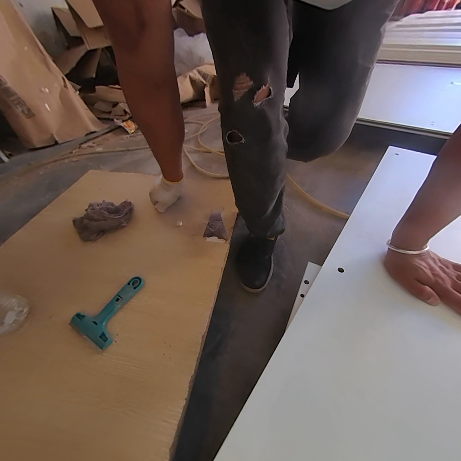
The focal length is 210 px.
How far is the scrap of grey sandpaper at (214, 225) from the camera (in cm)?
57.7
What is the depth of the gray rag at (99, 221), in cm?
58.7
